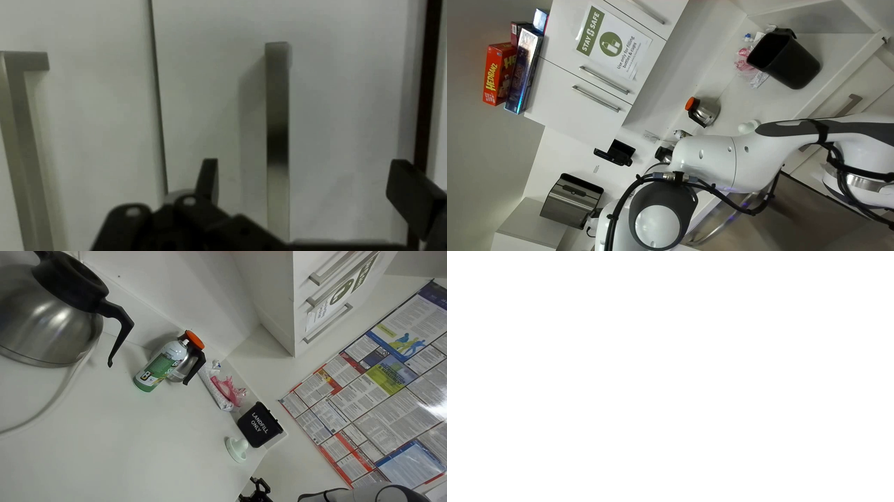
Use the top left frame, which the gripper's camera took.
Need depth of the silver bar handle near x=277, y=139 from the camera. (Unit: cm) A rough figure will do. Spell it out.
Seventeen centimetres
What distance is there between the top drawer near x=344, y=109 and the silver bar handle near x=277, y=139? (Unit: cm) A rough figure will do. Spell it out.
Five centimetres
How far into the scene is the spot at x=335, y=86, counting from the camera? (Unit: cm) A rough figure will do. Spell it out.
Nineteen centimetres
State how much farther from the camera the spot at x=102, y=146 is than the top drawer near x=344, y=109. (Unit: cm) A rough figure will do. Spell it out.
Five centimetres
